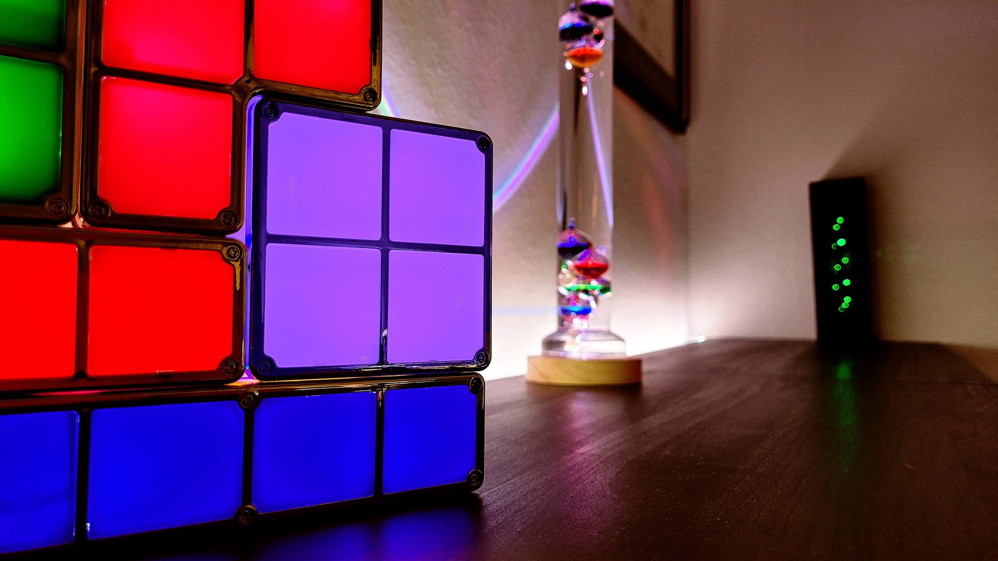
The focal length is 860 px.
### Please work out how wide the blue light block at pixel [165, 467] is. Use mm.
about 44 mm

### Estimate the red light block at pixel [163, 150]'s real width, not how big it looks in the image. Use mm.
about 44 mm

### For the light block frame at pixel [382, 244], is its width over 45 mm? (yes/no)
yes

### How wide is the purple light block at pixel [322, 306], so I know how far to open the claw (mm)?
about 38 mm

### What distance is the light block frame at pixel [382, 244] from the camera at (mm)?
about 275 mm

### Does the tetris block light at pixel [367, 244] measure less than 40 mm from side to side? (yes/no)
no

